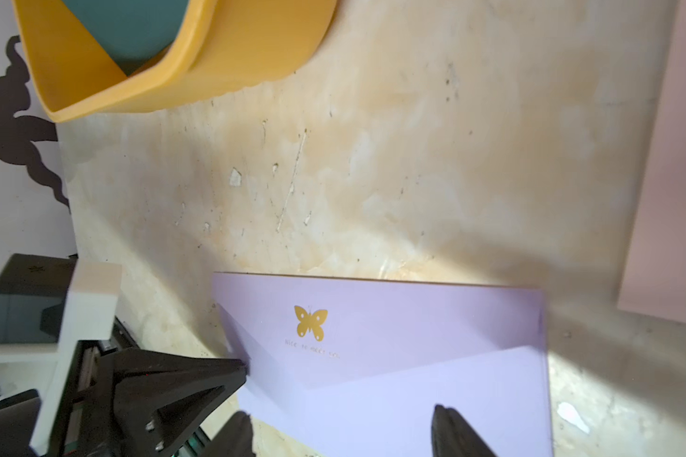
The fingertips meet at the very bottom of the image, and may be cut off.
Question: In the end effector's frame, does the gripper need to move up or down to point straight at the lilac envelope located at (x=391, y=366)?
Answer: To aim directly at the lilac envelope located at (x=391, y=366), the end effector must shift, in its own frame, down.

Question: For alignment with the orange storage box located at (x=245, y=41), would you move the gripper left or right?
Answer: Aligning the TCP with the orange storage box located at (x=245, y=41) requires a shift to the left.

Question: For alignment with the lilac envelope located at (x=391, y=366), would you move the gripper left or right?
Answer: Aligning the TCP with the lilac envelope located at (x=391, y=366) requires a shift to the right.

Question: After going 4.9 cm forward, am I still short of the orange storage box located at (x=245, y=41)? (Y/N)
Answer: Y

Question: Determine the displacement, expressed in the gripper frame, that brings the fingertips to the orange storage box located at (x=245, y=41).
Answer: In the end effector's own frame, reaching the orange storage box located at (x=245, y=41) takes a move of 0.036 m to the left, 0.099 m up and 0.068 m forward.

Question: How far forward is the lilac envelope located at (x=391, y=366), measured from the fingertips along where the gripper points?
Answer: Ignoring sideways offset, the lilac envelope located at (x=391, y=366) is ahead of the fingertips along the gripper's pointing direction by 0.052 m.

